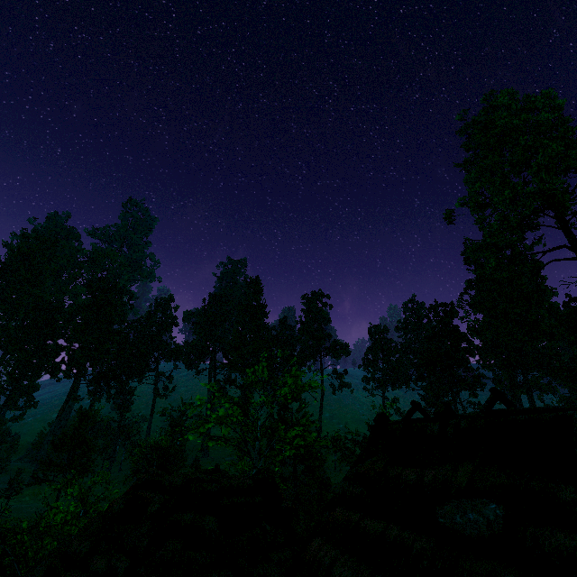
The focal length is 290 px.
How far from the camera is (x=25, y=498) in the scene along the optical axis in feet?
112

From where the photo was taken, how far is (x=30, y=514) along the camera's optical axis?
26719mm

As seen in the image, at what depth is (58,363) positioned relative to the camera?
4569 centimetres

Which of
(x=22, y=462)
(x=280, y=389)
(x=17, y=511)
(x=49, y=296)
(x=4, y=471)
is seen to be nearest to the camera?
(x=280, y=389)

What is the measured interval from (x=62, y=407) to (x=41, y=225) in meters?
50.5

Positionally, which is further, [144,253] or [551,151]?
[144,253]

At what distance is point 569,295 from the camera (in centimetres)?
3853

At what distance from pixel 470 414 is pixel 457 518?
2.26m

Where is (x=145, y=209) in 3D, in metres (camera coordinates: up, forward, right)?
(20.32, 74.31, -36.81)

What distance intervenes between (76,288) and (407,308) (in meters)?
64.4

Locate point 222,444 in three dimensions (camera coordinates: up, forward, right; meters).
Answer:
(-11.03, 20.47, -4.70)

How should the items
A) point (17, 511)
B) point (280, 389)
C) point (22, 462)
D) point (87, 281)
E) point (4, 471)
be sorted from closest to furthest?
1. point (280, 389)
2. point (17, 511)
3. point (4, 471)
4. point (22, 462)
5. point (87, 281)

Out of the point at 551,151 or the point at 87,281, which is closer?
the point at 551,151

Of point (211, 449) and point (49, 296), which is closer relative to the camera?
point (211, 449)

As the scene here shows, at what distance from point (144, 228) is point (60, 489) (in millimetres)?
66825

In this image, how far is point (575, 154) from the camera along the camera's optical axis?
28031 mm

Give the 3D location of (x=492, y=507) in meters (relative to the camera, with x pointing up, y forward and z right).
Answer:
(-2.73, 3.61, 2.55)

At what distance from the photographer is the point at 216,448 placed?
54.8m

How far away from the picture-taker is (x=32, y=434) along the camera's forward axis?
65250 mm

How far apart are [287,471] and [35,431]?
6520 cm

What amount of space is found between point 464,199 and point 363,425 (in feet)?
174

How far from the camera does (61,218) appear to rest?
7312 centimetres

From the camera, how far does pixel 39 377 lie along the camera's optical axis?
134 feet
